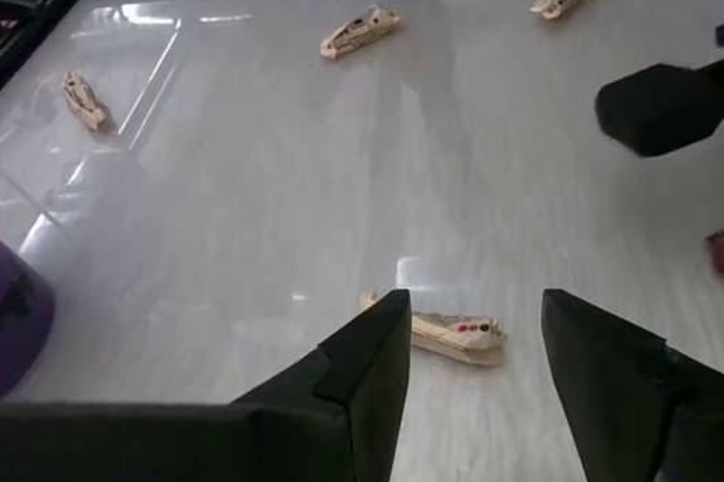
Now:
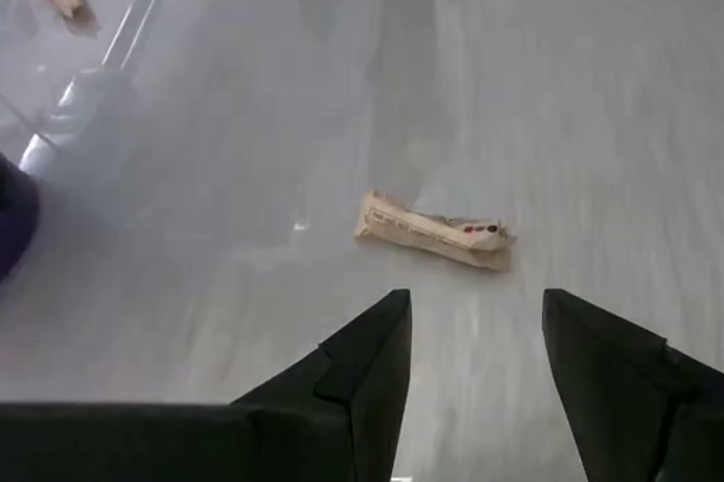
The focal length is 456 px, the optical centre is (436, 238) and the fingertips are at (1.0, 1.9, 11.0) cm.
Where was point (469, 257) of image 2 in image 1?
[464, 355]
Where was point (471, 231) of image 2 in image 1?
[465, 330]
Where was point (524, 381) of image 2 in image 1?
[520, 470]
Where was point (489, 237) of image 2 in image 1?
[482, 337]
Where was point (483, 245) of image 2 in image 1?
[477, 345]
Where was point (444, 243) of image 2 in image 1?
[439, 342]
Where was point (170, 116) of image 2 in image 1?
[174, 197]
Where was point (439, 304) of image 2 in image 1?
[435, 399]
